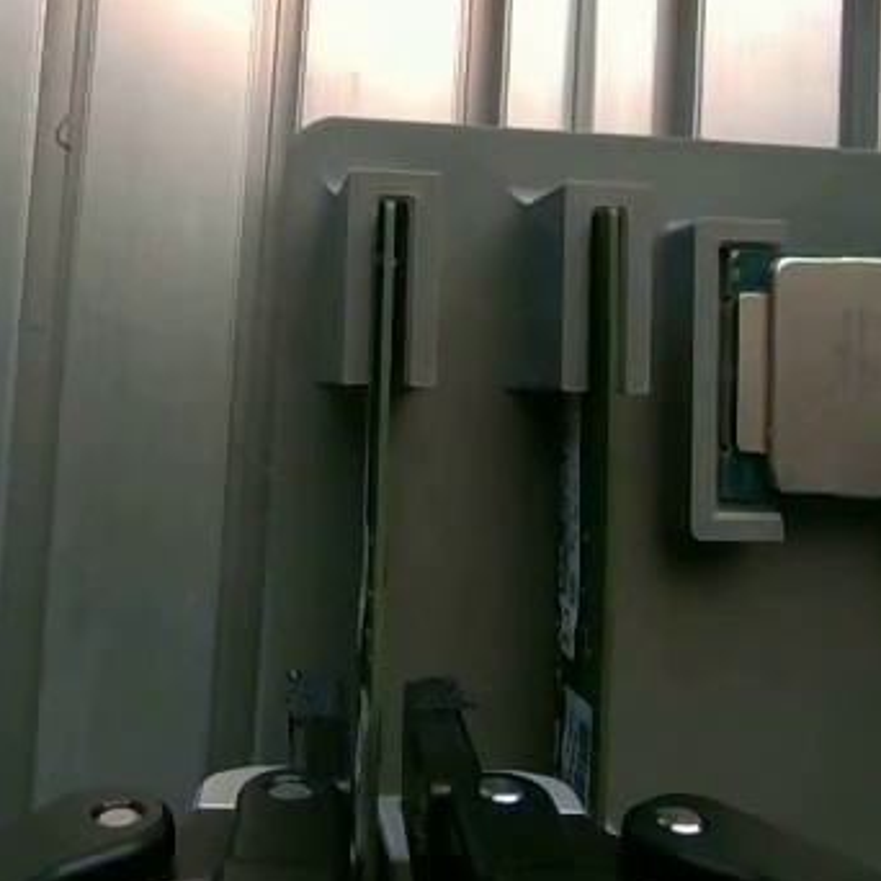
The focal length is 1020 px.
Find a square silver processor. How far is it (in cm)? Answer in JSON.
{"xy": [869, 343], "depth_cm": 18.1}
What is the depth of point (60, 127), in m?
0.192
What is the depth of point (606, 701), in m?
0.163
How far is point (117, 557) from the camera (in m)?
0.186
